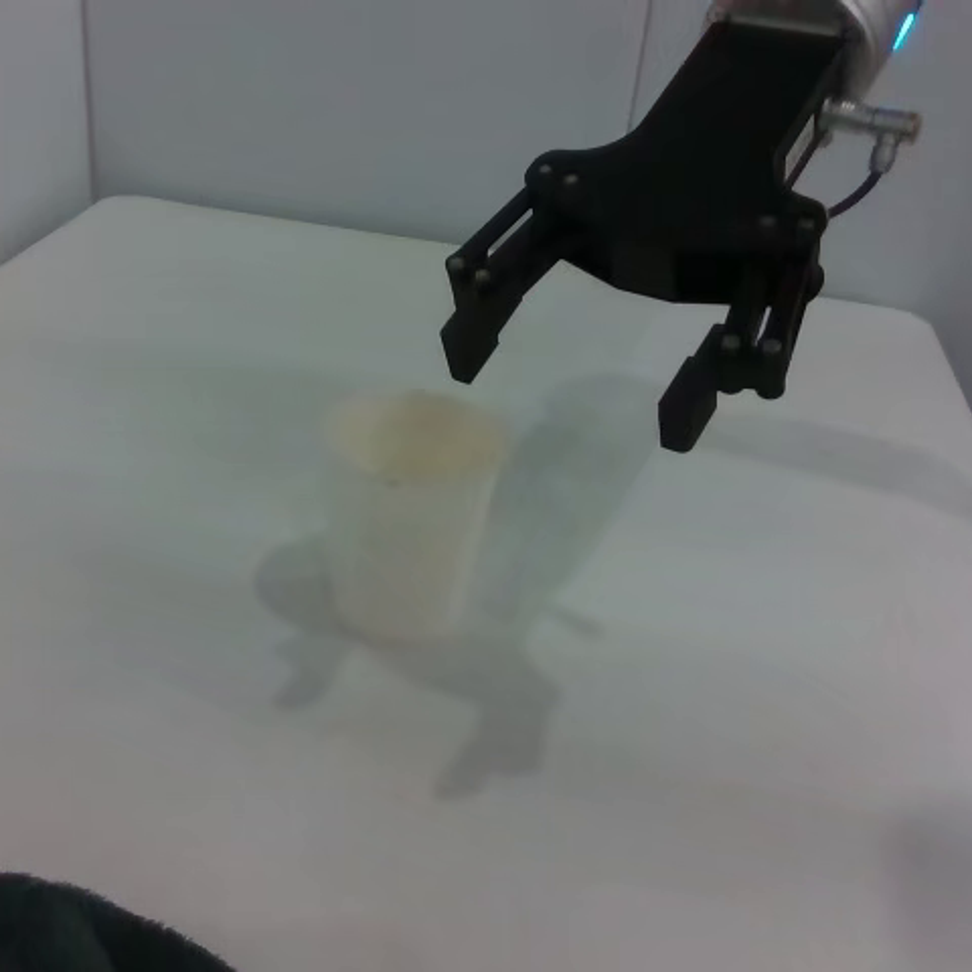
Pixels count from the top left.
Input: From this photo, how wide is the cup at (412, 517)?
Output: About 6.1 cm.
